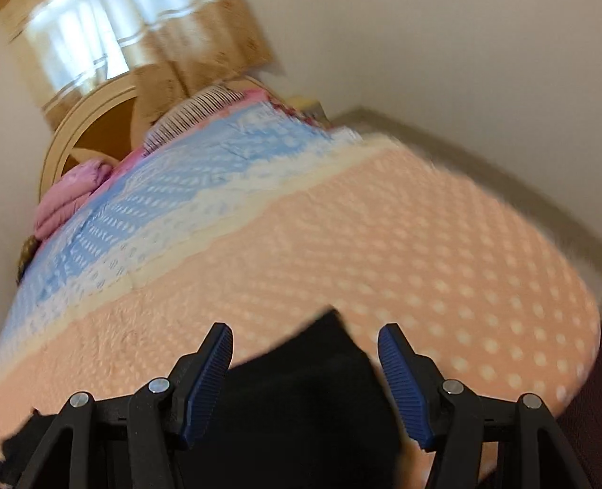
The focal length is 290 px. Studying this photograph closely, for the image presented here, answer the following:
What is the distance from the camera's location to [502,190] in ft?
3.625

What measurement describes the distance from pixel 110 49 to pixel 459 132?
2042 millimetres

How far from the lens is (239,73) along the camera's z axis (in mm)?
1546

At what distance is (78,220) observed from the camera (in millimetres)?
1057

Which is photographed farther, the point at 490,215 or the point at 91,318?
the point at 91,318

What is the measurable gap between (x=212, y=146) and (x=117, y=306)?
638 mm

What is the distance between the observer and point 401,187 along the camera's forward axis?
340 millimetres

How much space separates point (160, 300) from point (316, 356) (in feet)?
1.015

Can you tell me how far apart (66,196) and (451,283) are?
1.790m

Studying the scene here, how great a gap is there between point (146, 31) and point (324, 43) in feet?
3.751

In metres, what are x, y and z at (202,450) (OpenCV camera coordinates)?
(-0.086, 0.179, 0.196)

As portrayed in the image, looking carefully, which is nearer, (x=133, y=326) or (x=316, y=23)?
(x=133, y=326)

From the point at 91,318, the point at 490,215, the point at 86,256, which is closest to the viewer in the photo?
the point at 490,215

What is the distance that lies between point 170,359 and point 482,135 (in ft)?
4.536

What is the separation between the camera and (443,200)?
0.286 m

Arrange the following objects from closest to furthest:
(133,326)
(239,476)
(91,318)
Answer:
(239,476) < (133,326) < (91,318)

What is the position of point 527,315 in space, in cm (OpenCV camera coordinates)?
(16.9, 5.2, 16.4)

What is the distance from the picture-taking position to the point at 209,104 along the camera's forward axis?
1386 mm

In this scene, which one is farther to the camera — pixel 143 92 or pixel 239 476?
pixel 143 92

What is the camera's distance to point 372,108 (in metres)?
1.811

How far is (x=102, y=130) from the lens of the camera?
1.437m

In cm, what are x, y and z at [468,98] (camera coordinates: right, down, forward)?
(72.0, -64.0, 98.9)

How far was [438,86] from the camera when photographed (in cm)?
111.6
